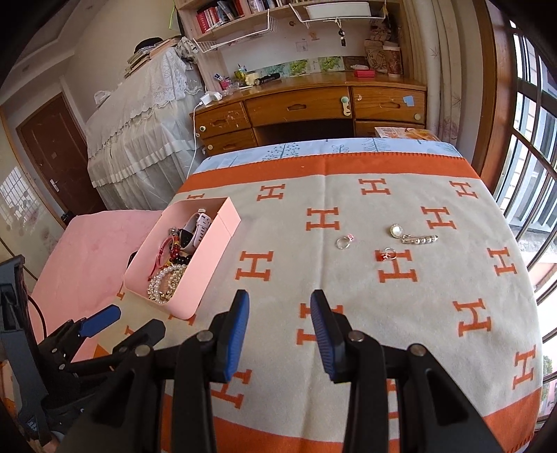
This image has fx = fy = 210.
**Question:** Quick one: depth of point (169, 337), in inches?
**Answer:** 8.9 inches.

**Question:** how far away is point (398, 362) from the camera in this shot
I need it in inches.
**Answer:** 2.6 inches.

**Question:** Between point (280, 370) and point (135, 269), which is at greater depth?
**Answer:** Point (135, 269).

